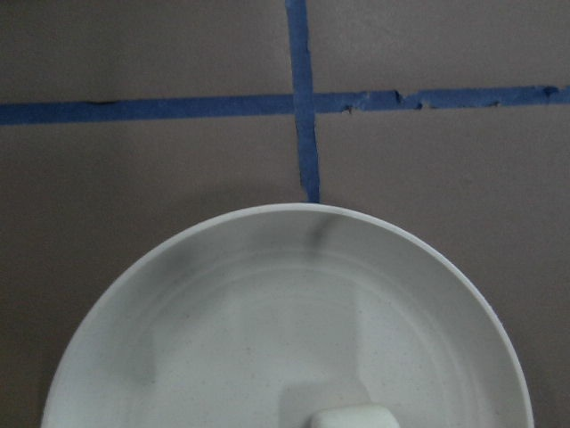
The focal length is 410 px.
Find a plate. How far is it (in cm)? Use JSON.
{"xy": [270, 316], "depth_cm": 19.2}
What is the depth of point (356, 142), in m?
0.204
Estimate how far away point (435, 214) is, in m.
0.205
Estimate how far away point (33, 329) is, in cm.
18.5
